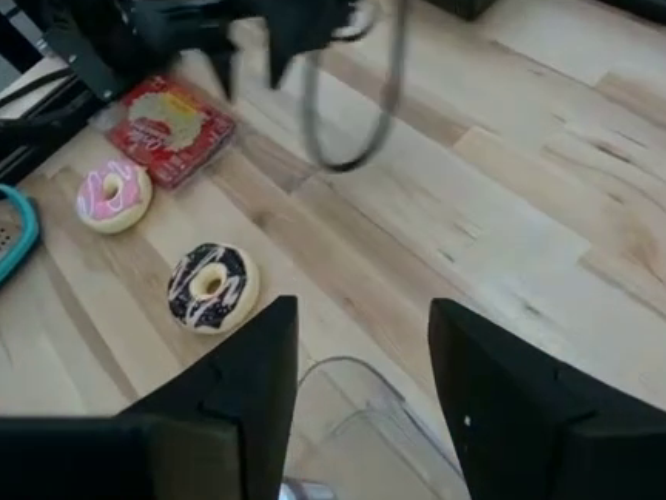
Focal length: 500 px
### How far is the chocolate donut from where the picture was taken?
17.1 inches

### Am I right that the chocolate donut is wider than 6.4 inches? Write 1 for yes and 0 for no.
0

